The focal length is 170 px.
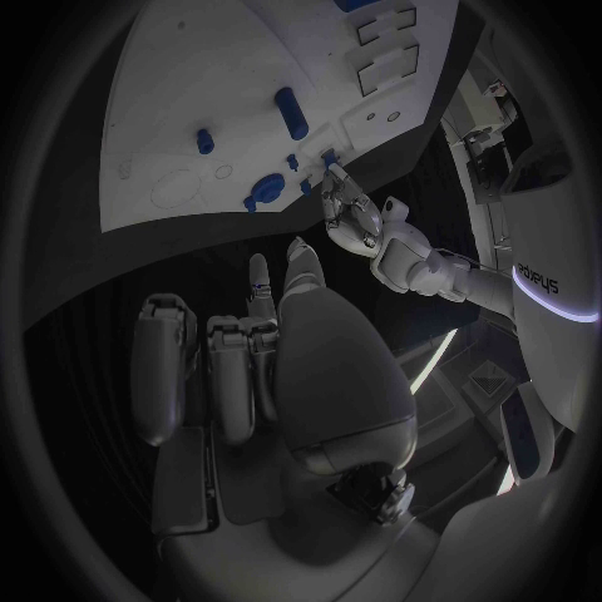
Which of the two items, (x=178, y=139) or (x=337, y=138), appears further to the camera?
(x=337, y=138)

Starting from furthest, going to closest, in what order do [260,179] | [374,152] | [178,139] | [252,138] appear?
[374,152]
[260,179]
[252,138]
[178,139]

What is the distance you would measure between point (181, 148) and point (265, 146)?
0.107 m

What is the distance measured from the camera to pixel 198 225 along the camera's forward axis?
0.961 feet

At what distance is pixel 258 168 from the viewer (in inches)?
9.02

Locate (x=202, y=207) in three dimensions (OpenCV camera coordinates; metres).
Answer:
(-0.158, -0.125, 0.244)

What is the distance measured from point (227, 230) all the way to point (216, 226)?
56 mm

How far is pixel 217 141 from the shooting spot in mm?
130

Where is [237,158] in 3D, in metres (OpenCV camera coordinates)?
(-0.075, -0.145, 0.180)

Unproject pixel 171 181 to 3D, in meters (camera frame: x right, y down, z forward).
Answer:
(-0.149, -0.113, 0.150)

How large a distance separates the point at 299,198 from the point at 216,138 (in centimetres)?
34.0

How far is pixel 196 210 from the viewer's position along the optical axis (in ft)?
0.787

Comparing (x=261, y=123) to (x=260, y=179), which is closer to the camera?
(x=261, y=123)

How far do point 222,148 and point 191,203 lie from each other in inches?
4.30

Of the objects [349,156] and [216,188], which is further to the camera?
[349,156]

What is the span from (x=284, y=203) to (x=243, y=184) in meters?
0.189

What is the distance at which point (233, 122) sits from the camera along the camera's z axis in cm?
11.7

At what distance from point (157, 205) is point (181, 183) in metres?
0.044

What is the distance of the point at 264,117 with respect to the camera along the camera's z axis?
0.420 feet

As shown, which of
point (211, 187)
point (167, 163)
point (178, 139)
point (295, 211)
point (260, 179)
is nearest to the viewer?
point (178, 139)

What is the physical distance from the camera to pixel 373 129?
0.750ft

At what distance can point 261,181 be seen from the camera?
26.2 centimetres

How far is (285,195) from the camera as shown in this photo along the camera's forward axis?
375mm
